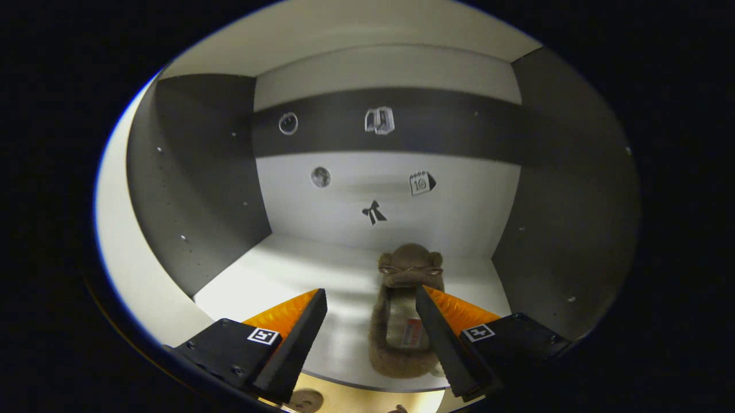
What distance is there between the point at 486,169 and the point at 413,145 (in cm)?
11.8

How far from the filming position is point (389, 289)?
0.574 feet

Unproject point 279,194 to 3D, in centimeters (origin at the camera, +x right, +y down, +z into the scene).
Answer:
(-18.1, -4.1, 34.2)

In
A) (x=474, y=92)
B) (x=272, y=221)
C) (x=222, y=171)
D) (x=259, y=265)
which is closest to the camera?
(x=474, y=92)

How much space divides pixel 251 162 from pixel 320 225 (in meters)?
0.211

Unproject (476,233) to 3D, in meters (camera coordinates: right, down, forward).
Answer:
(0.186, 0.042, 0.274)

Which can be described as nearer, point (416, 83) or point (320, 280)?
point (416, 83)

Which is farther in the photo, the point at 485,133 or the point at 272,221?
the point at 272,221

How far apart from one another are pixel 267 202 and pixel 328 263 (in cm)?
20.4

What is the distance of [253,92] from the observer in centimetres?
24.4

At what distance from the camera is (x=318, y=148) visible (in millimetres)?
278

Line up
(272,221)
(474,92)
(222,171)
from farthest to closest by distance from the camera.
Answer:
(272,221)
(222,171)
(474,92)

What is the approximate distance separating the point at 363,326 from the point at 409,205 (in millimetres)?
211

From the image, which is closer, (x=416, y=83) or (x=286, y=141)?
(x=416, y=83)

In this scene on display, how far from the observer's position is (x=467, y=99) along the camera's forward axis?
187mm

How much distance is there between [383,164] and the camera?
265mm

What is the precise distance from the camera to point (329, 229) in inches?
13.72

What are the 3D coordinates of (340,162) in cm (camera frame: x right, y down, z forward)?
(-4.4, -8.9, 28.1)

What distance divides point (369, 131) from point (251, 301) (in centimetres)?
34.3

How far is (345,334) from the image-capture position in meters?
0.170

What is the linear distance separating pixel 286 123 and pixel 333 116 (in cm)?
9.5

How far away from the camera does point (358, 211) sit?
1.026 ft

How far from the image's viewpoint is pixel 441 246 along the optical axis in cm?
30.3
